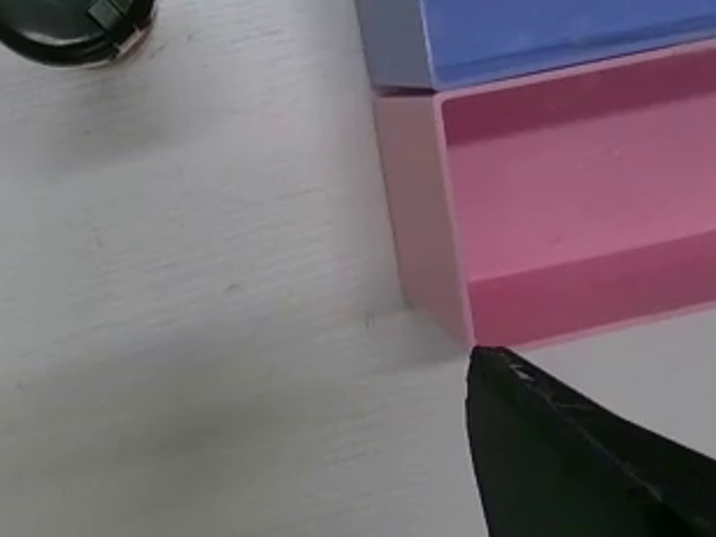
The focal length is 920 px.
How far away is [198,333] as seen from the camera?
31.4 centimetres

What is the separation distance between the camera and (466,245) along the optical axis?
1.064 feet

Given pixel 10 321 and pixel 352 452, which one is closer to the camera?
pixel 10 321

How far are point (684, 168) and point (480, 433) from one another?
0.730ft

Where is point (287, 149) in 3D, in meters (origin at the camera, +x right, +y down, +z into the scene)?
(-0.024, -0.040, 0.308)

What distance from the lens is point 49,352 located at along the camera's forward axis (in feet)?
0.997

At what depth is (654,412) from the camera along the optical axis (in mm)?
357

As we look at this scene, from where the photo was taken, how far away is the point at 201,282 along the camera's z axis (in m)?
0.311

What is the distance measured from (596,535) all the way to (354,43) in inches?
9.19

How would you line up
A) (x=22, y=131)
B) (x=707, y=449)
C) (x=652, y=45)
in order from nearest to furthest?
(x=652, y=45) < (x=22, y=131) < (x=707, y=449)

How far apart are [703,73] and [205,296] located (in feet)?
0.618

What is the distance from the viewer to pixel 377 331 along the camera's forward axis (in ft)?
1.075

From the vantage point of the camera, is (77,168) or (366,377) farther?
(366,377)

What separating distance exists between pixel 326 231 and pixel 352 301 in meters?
0.027

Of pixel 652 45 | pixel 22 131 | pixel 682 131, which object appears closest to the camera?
pixel 652 45

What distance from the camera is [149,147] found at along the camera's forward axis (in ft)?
0.979

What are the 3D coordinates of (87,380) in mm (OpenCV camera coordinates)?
(-94, 39, 309)

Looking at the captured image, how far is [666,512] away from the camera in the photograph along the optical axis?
3.33 inches

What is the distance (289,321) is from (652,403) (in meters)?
0.141

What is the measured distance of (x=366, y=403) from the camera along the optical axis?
33.2cm

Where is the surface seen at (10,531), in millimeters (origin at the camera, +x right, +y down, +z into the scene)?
(-124, 94, 313)

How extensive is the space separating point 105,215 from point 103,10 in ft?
0.393

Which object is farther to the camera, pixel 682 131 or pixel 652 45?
pixel 682 131
